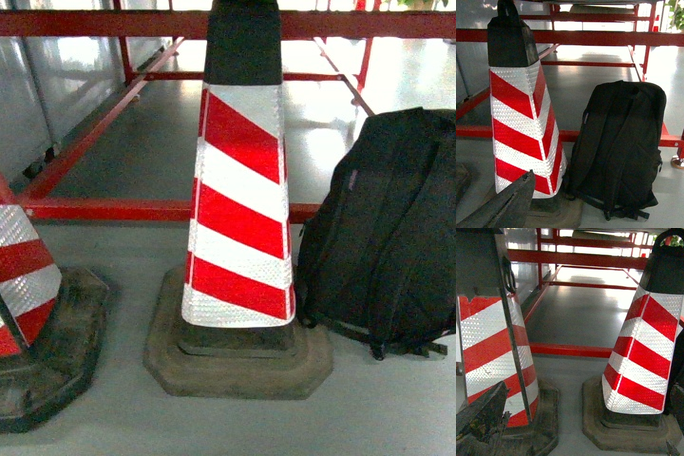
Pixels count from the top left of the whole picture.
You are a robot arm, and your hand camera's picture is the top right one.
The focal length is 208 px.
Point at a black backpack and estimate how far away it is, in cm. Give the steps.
Position in the image: (617, 145)
Endpoints: (608, 220), (623, 80)
Span in the image = sqrt((623 - 608)^2 + (220 - 80)^2) = 141 px
True span ≈ 47.3 cm
Depth = focal length * true span / span in the image = 208 * 47.3 / 141 = 69.8 cm
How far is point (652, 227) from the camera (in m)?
0.707
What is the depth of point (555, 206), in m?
0.707
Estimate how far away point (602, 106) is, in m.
0.661
